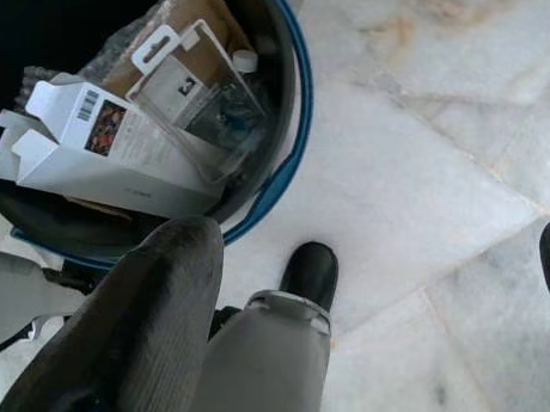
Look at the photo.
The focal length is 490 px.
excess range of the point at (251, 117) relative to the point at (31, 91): 143 mm.
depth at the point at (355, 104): 648 mm.
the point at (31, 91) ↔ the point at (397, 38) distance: 447 mm.
